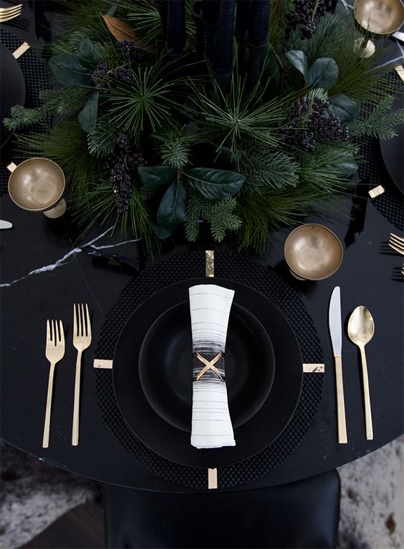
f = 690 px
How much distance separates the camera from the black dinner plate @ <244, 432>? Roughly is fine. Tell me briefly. The camera is 1003 mm from the black dinner plate @ <244, 432>.
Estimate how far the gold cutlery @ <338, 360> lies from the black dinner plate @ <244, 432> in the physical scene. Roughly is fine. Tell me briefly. ~181 mm
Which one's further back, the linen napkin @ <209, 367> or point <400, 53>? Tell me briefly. Point <400, 53> is further.
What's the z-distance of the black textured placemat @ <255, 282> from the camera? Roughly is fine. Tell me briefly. That's 1062 mm.
